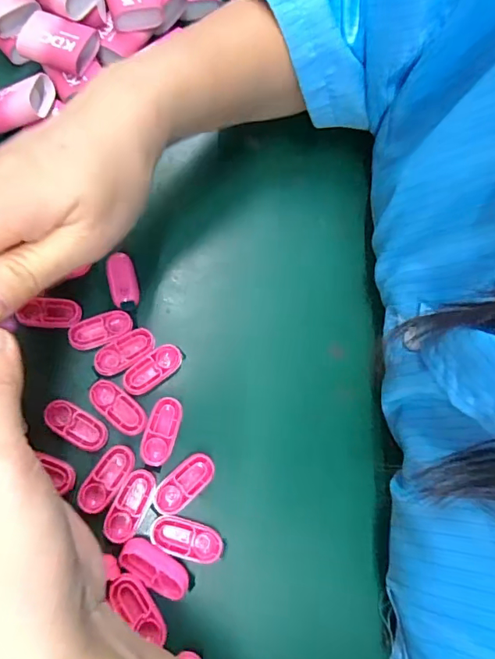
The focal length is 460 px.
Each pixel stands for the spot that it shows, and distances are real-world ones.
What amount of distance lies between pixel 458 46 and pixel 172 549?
0.268 meters

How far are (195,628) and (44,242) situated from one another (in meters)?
0.200

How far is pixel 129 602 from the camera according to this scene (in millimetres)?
212

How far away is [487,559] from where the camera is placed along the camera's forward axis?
0.173 meters

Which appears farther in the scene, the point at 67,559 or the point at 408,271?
the point at 408,271

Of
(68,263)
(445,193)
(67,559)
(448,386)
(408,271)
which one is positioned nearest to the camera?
(67,559)

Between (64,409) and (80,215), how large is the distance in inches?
4.30

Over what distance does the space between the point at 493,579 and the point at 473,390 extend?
2.52 inches

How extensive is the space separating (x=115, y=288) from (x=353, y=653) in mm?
223

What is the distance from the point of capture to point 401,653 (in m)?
0.212

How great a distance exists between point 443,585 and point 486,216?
0.499ft

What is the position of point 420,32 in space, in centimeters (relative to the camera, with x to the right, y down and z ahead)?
(8.2, -14.3, 21.8)

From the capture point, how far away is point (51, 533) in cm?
13.2

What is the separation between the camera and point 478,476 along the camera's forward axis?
0.183 m

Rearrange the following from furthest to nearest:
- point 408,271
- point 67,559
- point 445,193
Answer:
point 408,271, point 445,193, point 67,559

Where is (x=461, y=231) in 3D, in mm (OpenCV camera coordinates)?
(98, -47, 220)

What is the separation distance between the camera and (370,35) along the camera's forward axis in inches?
9.18

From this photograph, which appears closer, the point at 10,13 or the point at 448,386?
the point at 448,386

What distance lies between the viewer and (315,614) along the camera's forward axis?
0.250 meters

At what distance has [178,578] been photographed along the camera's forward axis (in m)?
0.213

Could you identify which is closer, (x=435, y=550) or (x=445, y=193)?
(x=435, y=550)

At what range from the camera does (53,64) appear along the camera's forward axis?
0.270 metres

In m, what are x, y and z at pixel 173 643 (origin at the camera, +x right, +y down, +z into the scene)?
(-0.037, 0.151, 0.228)
